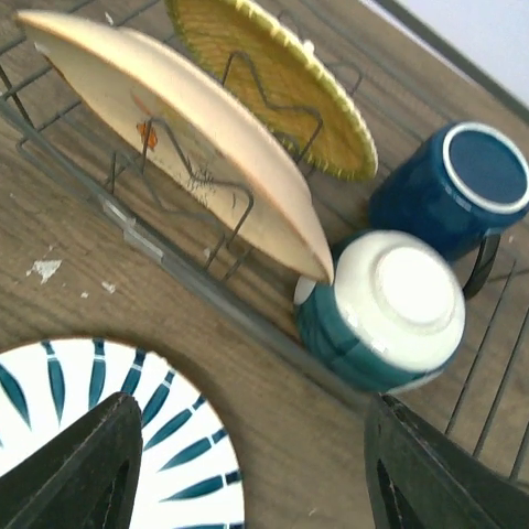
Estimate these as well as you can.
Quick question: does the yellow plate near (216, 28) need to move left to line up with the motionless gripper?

no

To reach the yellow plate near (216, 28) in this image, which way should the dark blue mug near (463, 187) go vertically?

up

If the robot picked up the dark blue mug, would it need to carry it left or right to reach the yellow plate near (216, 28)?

left

